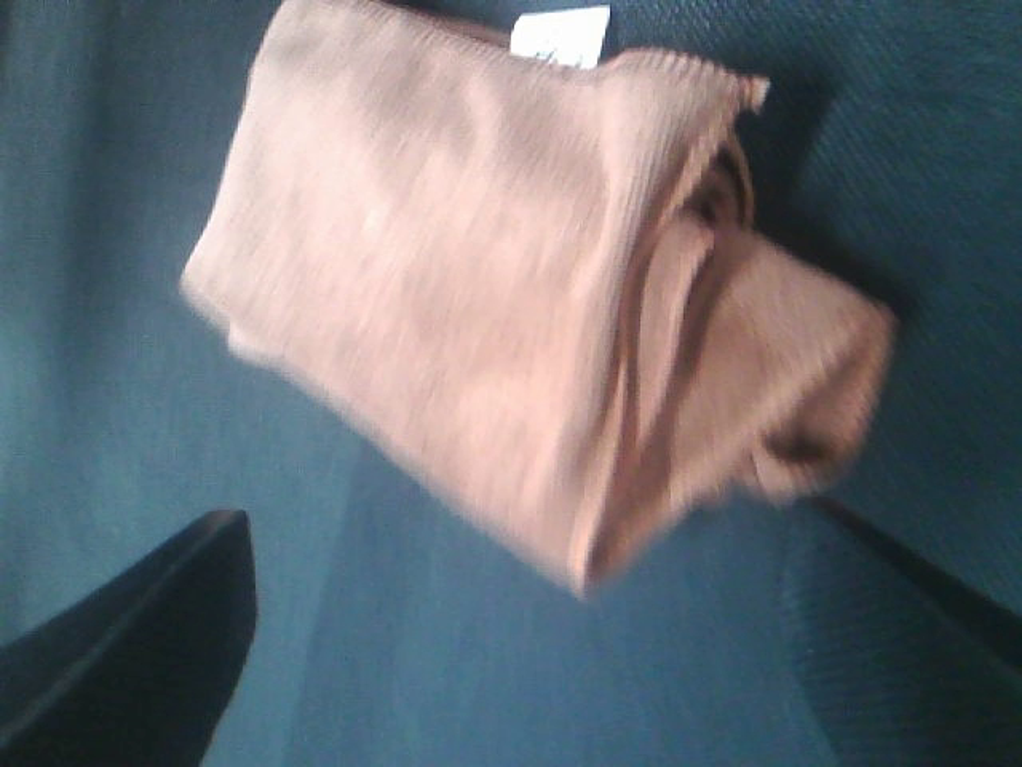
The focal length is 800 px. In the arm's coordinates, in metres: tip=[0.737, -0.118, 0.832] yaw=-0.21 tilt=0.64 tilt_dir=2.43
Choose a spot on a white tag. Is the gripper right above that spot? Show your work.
White tag: at (562, 32)
Spot straight below the gripper: (698, 464)
Offset right in the picture ≈ -0.036 m
Offset up in the picture ≈ 0.106 m
Picture right, in the arm's axes = (cos(yaw), sin(yaw)) = (cos(-0.21), sin(-0.21)) = (0.978, -0.208)
Picture up, in the arm's axes = (-sin(yaw), cos(yaw)) = (0.208, 0.978)
Move = offset right × picture right + offset up × picture up = -0.036 × (0.978, -0.208) + 0.106 × (0.208, 0.978) = (-0.013, 0.111) m
New position = tip + move = (0.737, -0.118) + (-0.013, 0.111) = (0.724, -0.007) m
Length of the move = √((-0.013)² + 0.111²) = 0.112 m
Lined up (within 0.02 m)? 0.112 ≥ 0.02, so no
